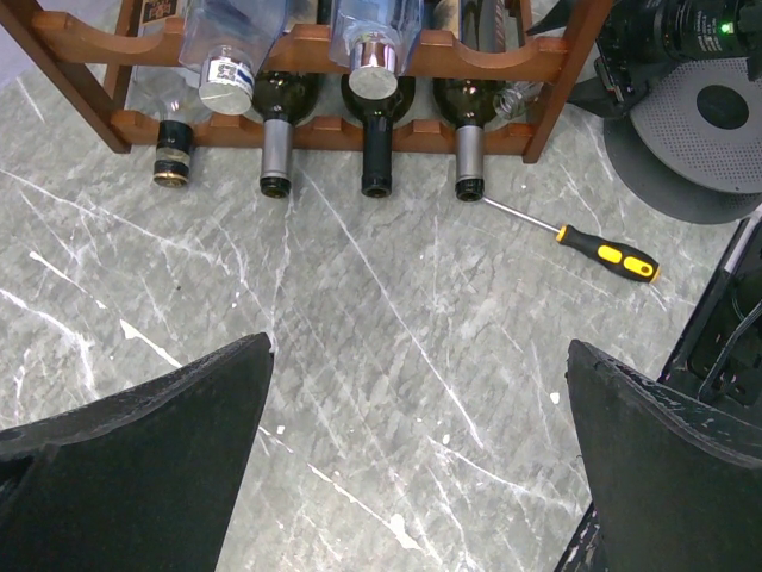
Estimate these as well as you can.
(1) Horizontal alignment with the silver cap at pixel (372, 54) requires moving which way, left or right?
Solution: left
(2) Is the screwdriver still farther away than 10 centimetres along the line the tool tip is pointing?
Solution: yes
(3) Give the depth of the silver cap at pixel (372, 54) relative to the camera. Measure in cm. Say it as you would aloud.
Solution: thirty-five centimetres
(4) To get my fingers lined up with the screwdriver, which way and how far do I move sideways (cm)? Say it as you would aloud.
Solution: right by eighteen centimetres
